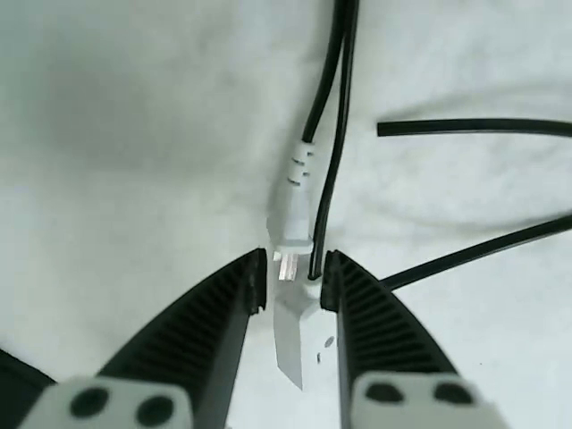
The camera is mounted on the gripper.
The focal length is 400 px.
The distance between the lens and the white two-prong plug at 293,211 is 151 mm.
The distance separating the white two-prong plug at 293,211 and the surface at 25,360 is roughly 184 mm.
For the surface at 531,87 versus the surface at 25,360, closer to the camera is the surface at 531,87.
